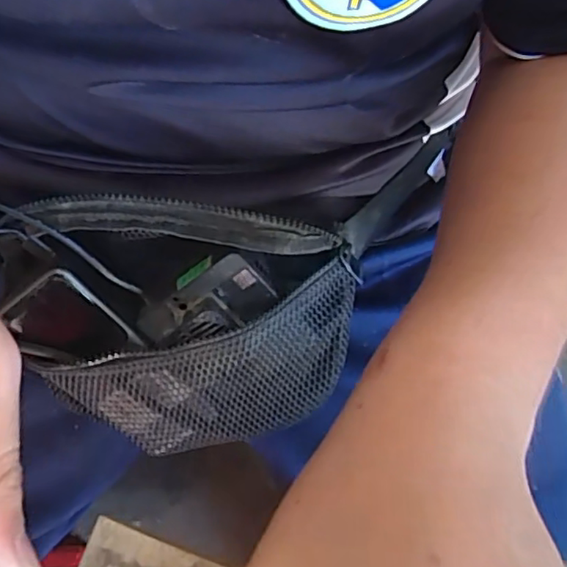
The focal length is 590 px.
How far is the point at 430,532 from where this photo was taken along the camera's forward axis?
14.7cm

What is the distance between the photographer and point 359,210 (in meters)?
0.345

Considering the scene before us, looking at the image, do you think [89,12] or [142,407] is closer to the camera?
[89,12]

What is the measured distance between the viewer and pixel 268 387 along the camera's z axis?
0.344 meters

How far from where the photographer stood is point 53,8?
0.219 m

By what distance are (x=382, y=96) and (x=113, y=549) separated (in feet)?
0.735

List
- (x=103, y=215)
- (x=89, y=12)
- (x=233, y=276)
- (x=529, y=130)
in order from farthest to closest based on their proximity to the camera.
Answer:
(x=233, y=276)
(x=103, y=215)
(x=529, y=130)
(x=89, y=12)

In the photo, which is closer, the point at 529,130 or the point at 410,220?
the point at 529,130

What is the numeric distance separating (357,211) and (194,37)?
15.2 centimetres

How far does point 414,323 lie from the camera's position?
19.3 cm

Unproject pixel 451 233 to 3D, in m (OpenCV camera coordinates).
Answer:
(0.069, -0.021, 0.242)

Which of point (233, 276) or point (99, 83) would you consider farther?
point (233, 276)

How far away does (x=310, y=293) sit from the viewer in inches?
12.95

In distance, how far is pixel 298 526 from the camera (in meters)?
0.163

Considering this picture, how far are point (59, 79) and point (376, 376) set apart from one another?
19.1cm

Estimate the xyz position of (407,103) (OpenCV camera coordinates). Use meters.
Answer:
(0.065, -0.095, 0.305)

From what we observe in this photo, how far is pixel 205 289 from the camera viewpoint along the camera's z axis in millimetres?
314

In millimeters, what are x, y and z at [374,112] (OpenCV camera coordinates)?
(46, -86, 290)

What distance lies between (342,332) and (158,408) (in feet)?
0.375

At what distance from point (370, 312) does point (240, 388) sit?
0.099 metres

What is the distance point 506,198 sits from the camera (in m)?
0.230

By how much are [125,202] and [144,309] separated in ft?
0.211

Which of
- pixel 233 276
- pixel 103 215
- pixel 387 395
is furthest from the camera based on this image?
pixel 233 276
